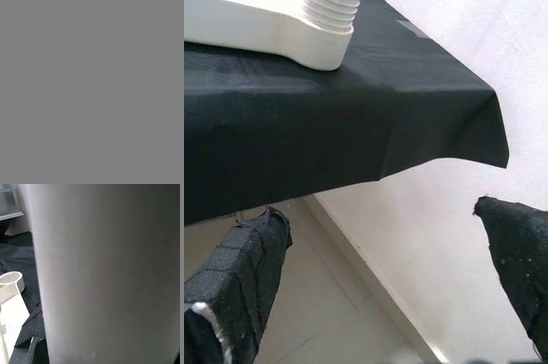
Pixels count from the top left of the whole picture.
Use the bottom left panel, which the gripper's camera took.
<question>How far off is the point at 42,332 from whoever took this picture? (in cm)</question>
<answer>Roughly 6 cm.</answer>
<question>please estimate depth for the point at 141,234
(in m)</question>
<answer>Roughly 0.04 m.</answer>
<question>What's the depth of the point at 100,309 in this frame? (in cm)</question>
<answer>Roughly 5 cm.</answer>
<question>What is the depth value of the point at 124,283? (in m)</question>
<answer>Roughly 0.05 m.</answer>
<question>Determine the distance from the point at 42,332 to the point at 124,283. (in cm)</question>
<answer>Roughly 4 cm.</answer>
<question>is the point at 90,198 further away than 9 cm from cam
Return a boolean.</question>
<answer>False</answer>
